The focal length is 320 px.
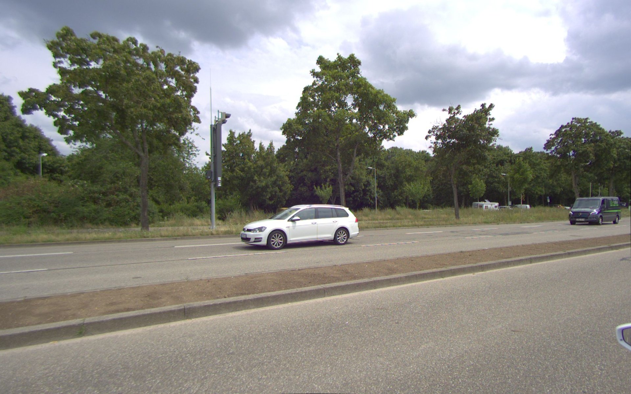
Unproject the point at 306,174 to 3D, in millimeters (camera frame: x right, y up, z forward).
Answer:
(-1534, 3313, 44502)

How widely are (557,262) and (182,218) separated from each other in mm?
20552

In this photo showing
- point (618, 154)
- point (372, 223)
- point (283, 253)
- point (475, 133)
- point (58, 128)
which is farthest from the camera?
point (618, 154)

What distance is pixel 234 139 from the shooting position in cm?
3903

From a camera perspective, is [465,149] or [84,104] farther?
[465,149]

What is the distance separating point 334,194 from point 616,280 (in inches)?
1562

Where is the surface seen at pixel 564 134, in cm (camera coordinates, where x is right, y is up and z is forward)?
(3099, 786, 4061)

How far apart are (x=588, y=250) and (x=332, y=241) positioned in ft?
26.3

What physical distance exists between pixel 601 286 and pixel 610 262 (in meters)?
2.98

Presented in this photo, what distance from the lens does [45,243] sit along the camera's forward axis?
12617mm

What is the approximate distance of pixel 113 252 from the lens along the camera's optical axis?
9.71m

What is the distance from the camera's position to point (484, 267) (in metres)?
7.10

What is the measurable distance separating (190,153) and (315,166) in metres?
24.3

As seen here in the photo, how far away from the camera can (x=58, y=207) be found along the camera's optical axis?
61.0 feet

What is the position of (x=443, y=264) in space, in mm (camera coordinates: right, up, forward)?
(2537, -1273, 6546)

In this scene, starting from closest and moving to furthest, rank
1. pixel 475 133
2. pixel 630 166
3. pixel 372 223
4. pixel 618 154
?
pixel 372 223
pixel 475 133
pixel 618 154
pixel 630 166

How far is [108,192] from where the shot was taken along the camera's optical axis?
20.8 meters

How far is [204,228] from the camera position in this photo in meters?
16.3

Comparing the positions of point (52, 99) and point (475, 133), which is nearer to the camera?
point (52, 99)

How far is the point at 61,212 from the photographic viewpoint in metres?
18.4

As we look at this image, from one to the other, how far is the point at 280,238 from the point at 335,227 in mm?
2091

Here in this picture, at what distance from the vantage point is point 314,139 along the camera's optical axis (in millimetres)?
22590

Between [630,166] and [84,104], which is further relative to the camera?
[630,166]
